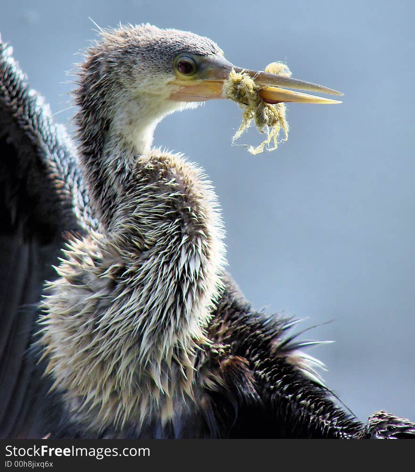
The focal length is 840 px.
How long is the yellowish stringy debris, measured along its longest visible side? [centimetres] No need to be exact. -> ~4cm.
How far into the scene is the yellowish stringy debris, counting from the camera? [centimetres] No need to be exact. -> ~42cm.
